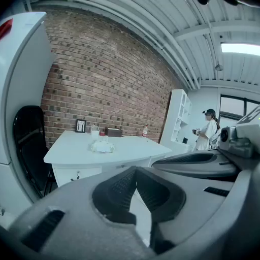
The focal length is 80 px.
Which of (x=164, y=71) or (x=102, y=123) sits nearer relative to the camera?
(x=102, y=123)

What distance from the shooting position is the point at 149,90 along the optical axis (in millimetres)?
1230

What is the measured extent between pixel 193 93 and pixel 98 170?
3132 mm

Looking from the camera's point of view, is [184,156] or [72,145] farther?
[72,145]

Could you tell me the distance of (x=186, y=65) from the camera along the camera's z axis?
3.956ft

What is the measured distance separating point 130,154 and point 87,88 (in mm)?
848

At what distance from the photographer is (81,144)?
21.87 inches

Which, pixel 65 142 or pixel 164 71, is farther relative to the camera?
pixel 164 71

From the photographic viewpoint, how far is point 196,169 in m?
0.06

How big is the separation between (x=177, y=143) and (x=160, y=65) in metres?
1.64

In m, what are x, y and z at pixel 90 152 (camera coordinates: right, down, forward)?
(-0.276, 0.156, 0.492)

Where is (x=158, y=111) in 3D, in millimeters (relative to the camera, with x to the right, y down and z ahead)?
(588, -374, 1485)

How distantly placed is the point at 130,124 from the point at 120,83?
0.61m

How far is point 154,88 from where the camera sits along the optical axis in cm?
127.4

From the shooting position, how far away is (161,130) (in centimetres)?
168.5

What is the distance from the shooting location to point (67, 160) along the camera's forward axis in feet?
1.13

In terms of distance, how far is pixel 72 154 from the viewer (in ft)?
1.34
